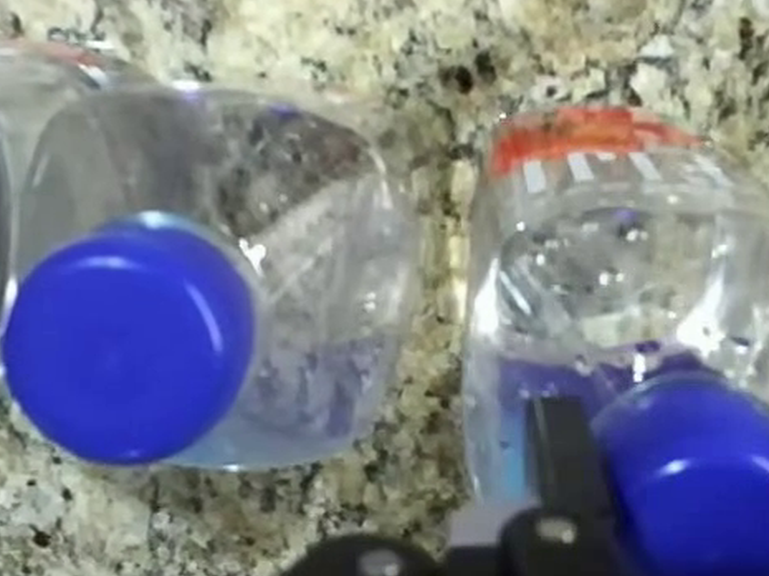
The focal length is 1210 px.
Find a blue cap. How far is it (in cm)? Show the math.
Position in the image: (133, 312)
Edge pixels: (3, 332), (250, 355)
Span in the image = √((250 − 3)² + (355 − 332)²) = 248 px
Real span ≈ 3.0 cm
Depth = focal length × real span ÷ span in the image = 1210 × 3.0 ÷ 248 = 14.6 cm
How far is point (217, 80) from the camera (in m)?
0.320
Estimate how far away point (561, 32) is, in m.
0.317
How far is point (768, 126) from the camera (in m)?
0.323
